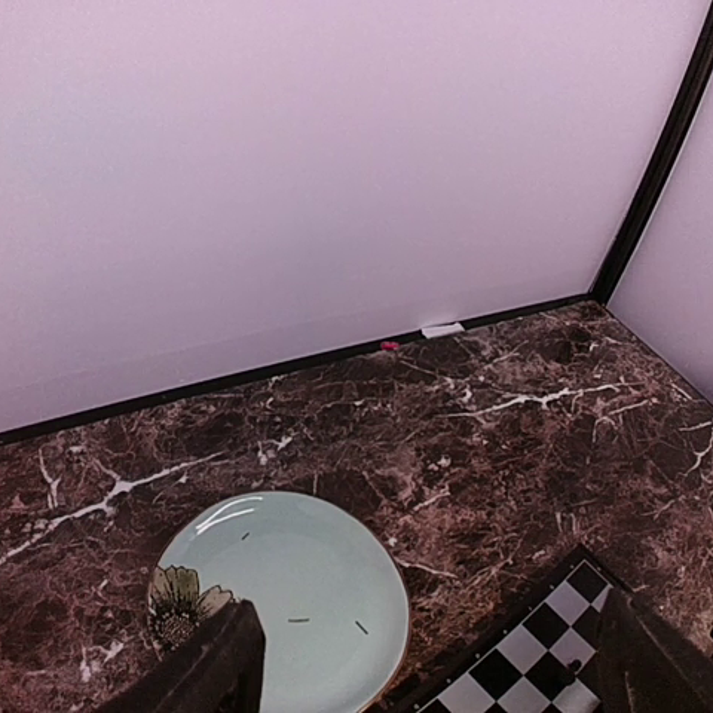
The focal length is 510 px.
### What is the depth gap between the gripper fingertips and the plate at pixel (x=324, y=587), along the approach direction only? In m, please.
0.199

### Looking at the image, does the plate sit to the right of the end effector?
No.

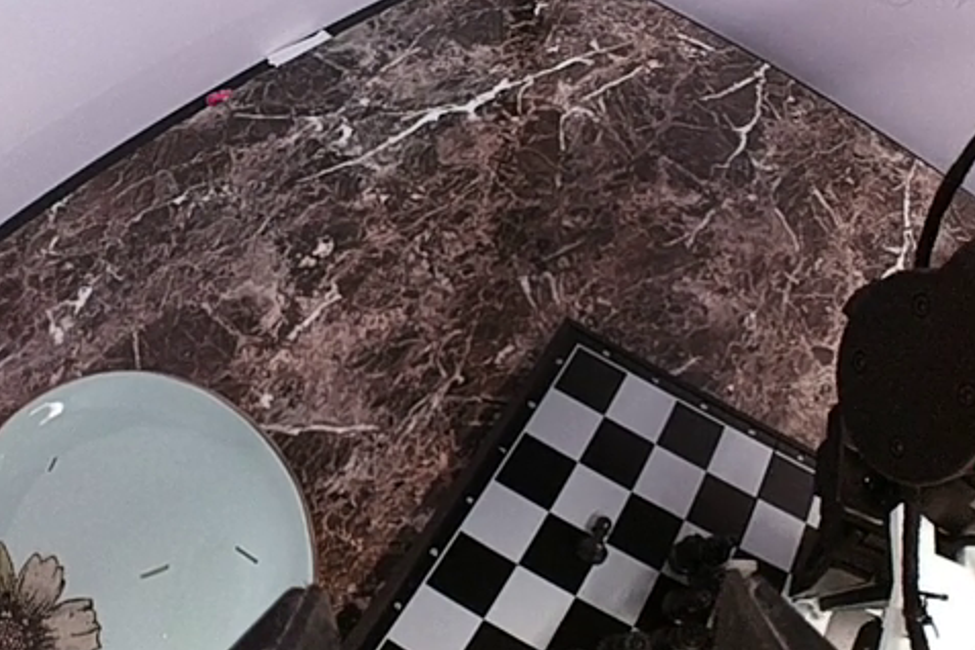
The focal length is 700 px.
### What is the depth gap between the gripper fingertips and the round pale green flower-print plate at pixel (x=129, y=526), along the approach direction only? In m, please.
0.149

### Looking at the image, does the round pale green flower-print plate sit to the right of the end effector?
No.

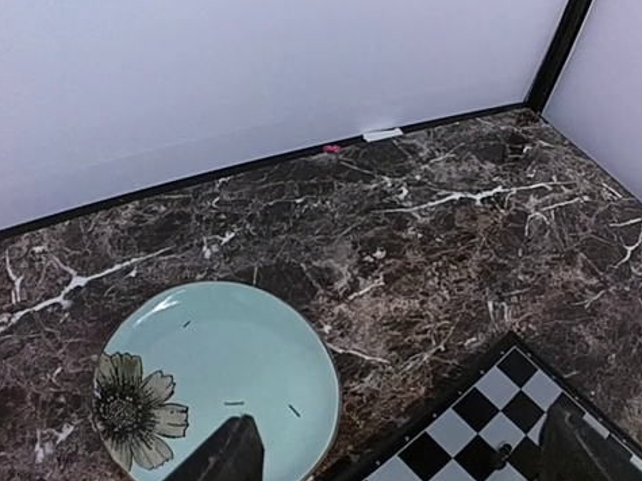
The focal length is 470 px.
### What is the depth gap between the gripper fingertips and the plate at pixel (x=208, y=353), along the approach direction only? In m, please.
0.202

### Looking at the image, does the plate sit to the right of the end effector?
No.

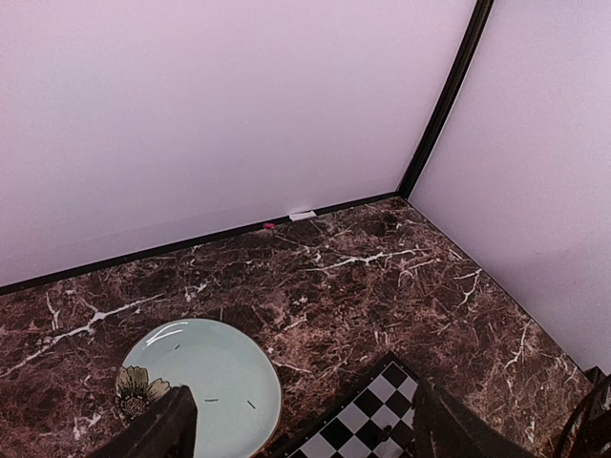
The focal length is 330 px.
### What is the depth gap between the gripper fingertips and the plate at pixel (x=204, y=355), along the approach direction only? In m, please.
0.225

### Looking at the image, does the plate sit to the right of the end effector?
No.

